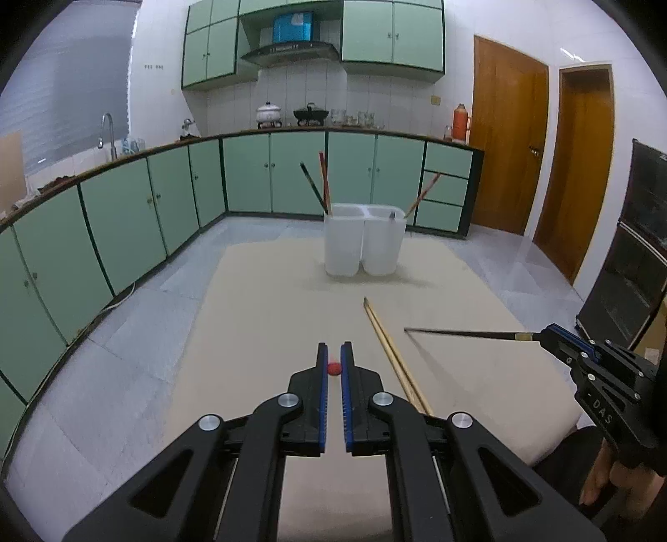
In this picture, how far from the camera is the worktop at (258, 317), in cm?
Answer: around 39.0cm
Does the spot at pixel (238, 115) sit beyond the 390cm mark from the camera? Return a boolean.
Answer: false
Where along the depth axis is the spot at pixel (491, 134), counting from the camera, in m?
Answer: around 1.785m
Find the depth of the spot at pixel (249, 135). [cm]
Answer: around 176.4cm
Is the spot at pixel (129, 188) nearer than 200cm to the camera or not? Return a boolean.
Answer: true
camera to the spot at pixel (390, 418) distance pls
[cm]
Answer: around 6.8cm
